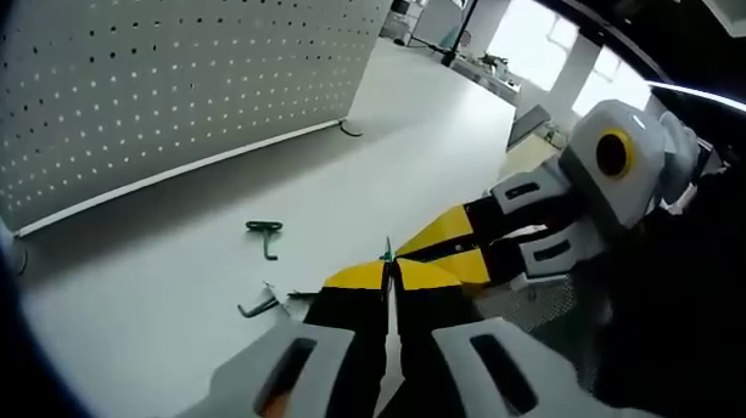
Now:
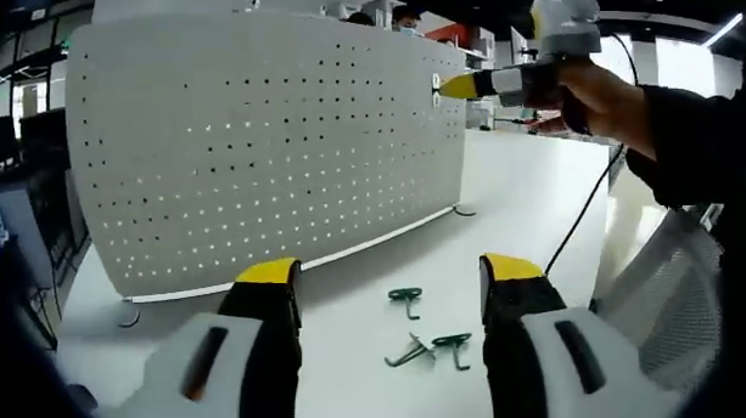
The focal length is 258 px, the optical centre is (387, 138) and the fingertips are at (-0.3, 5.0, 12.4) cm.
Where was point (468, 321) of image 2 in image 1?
[328, 272]
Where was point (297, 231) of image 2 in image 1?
[176, 130]
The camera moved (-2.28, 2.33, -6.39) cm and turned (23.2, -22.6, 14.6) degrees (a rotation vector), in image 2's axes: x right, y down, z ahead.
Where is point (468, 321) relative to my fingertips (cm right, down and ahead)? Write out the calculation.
Match in image 1: (328, 272)
Lens distortion: too large to triangulate
Depth: about 24.4 cm
Right of the camera: about 9.8 cm
Down from the camera: about 22.3 cm
From the fingertips = (right, down, depth) - fingertips = (9.8, 22.3, 24.4) - (-0.3, 5.0, 12.4) = (10.1, 17.3, 12.0) cm
Would closing now pinch that exact spot? no
